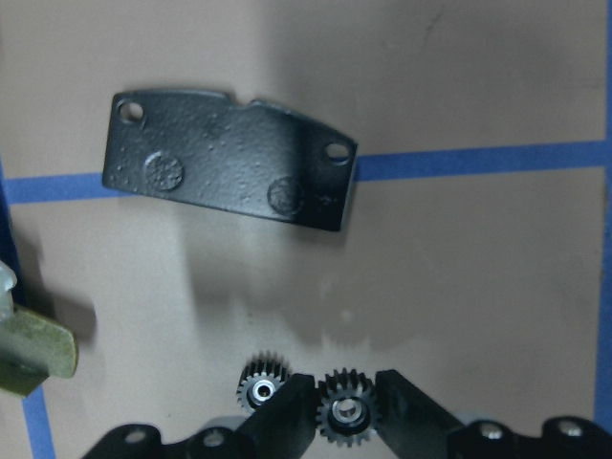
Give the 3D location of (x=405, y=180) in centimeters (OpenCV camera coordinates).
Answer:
(3.8, -2.0, 17.2)

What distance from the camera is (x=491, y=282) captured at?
17.9cm

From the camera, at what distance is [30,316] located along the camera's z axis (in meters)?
0.163

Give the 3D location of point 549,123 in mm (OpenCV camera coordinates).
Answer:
(92, -41, 169)

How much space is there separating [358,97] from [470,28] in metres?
0.048

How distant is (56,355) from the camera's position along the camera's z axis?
167 millimetres

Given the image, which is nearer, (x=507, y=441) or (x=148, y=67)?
(x=507, y=441)

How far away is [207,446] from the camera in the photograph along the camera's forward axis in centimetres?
10.2

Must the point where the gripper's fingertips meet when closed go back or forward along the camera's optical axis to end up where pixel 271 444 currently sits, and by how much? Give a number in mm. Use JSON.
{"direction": "back", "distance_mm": 51}

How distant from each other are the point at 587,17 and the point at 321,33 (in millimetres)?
98

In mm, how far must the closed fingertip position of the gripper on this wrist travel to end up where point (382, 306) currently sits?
38

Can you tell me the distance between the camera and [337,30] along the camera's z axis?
162 mm

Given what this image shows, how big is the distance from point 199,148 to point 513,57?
0.120 metres

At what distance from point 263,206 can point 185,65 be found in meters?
0.059

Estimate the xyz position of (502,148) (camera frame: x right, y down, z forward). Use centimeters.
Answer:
(7.4, -3.2, 17.0)

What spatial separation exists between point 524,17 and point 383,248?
0.099 meters

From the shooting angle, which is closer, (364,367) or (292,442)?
(292,442)

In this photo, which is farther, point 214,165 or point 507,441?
point 214,165

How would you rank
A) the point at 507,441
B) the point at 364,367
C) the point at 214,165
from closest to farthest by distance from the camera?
1. the point at 507,441
2. the point at 214,165
3. the point at 364,367

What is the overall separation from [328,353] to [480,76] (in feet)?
0.404

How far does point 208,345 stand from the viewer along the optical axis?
0.597 ft

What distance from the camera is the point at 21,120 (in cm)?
16.6

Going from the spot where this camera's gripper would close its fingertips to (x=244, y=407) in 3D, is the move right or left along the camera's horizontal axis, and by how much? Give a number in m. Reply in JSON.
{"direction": "left", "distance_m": 0.039}

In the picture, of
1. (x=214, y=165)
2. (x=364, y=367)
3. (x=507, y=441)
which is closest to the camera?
(x=507, y=441)

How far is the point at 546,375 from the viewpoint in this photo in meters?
0.186

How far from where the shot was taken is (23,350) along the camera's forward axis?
16.5 centimetres

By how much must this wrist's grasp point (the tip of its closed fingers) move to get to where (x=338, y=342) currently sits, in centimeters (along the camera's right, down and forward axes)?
(0.0, -1.2, 2.2)
